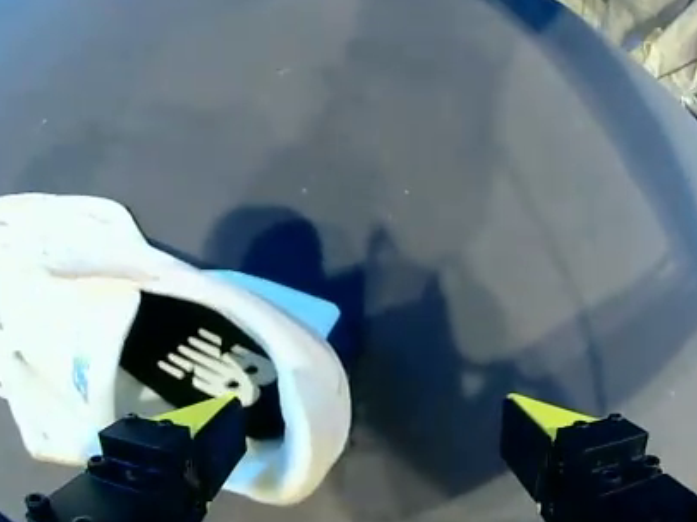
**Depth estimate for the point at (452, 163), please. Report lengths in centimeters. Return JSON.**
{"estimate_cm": 23}

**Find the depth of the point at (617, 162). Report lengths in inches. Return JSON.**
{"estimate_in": 10}

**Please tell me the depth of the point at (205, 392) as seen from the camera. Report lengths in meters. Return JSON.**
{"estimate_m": 0.17}

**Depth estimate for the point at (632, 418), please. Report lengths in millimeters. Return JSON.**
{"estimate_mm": 247}

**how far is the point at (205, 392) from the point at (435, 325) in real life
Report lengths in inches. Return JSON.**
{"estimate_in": 6}

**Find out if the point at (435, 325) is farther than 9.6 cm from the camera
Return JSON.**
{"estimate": true}

